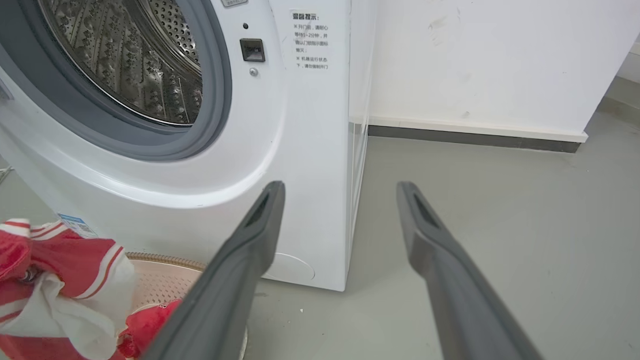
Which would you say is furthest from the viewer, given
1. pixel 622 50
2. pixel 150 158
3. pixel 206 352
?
pixel 622 50

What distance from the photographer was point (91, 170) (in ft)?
1.571

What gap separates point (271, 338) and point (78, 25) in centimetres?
67.0

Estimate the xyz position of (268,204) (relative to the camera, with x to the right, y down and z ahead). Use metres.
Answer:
(-0.018, 0.008, 0.098)

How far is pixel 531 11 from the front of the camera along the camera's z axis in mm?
631

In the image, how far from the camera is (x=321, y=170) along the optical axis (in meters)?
0.346

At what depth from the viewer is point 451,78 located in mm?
784

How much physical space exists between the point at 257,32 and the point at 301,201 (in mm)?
214

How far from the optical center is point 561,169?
79.5 centimetres

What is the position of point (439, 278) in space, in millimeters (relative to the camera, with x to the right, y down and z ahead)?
(32, 27, 76)

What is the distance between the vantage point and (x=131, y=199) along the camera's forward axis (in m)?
0.481

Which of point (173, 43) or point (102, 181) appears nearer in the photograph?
point (102, 181)

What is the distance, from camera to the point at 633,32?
59.9cm

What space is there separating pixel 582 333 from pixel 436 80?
67.2cm

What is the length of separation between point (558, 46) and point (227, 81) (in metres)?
0.821

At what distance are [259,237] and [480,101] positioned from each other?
0.906 metres

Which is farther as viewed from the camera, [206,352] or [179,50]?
[179,50]

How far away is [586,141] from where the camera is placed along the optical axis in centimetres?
87.7

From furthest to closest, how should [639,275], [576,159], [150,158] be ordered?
[576,159] → [639,275] → [150,158]

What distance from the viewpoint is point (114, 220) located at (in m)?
0.545

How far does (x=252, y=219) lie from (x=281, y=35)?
0.676ft

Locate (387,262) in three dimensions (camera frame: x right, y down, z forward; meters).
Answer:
(0.148, 0.182, 0.628)

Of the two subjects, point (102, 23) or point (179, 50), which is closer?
point (102, 23)
